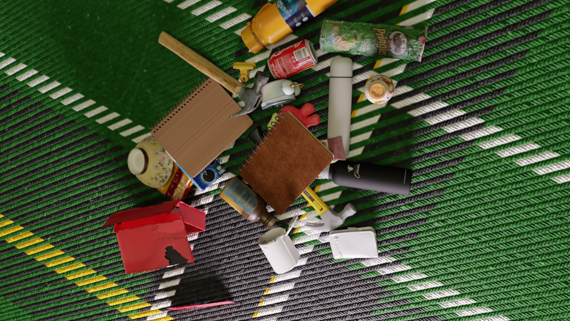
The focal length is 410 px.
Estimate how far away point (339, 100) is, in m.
0.918
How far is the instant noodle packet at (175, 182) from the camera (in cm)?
111.0
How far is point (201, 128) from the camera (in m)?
1.018
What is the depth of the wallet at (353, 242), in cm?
101.8
